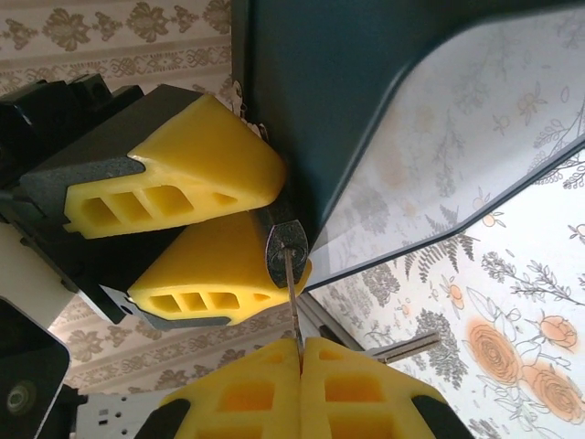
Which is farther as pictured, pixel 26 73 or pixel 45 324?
pixel 26 73

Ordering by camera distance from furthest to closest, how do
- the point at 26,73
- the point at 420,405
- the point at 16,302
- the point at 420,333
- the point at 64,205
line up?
the point at 26,73, the point at 420,333, the point at 16,302, the point at 64,205, the point at 420,405

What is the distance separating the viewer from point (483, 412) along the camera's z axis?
25.1 cm

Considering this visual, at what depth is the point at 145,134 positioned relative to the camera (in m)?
0.10

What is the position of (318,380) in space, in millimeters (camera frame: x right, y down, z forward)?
(5, 32, 70)

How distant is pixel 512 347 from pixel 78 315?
2.421 feet

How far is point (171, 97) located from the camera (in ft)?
0.38

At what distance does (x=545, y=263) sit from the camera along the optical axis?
0.18 metres

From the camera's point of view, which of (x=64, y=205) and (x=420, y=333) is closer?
(x=64, y=205)

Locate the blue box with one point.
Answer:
(321,91)

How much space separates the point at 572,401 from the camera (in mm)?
181

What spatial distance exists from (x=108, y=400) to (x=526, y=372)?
1.240ft

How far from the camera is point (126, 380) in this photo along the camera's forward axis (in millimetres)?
733

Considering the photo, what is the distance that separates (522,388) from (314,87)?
0.753ft

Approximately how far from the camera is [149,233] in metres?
0.15

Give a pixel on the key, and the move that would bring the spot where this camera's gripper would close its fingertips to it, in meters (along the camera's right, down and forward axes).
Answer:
(291, 297), offset (-0.002, -0.011, 0.017)

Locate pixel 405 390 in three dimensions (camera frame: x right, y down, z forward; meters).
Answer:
(0.020, 0.031, 0.065)

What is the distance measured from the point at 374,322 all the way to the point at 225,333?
47.2cm

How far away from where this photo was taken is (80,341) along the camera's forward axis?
69.5 centimetres

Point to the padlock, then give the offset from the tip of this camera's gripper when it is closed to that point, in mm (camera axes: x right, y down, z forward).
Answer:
(285, 248), offset (-4, -27, 12)
